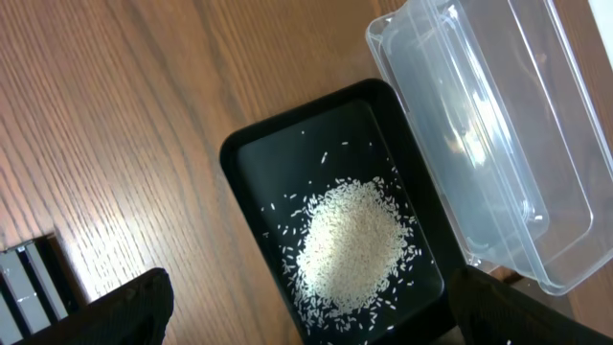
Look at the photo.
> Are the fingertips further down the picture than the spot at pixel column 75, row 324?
no
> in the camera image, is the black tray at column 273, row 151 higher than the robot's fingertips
yes
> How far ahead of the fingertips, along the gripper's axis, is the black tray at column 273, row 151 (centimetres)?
22.0
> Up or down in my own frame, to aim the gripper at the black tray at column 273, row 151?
down
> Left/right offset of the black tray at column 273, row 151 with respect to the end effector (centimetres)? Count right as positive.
-3.6
